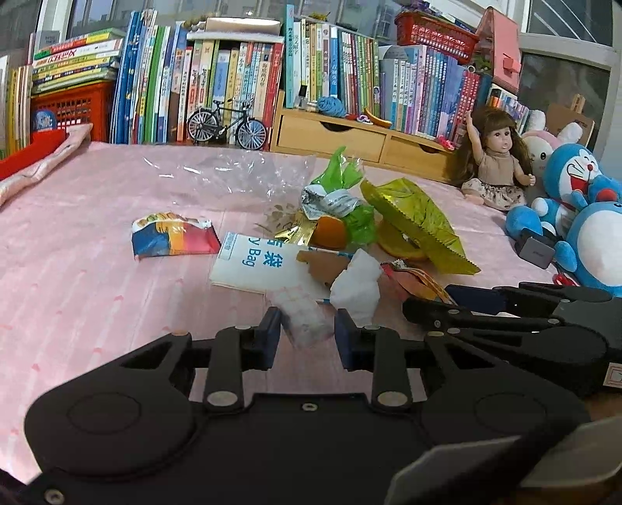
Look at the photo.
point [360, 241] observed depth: 0.27 meters
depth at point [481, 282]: 0.29 meters
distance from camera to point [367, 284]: 0.21 meters
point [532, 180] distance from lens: 0.47 meters
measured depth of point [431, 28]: 0.52 meters
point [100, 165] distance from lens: 0.37 meters
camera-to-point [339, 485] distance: 0.04 meters
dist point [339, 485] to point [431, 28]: 0.81 meters
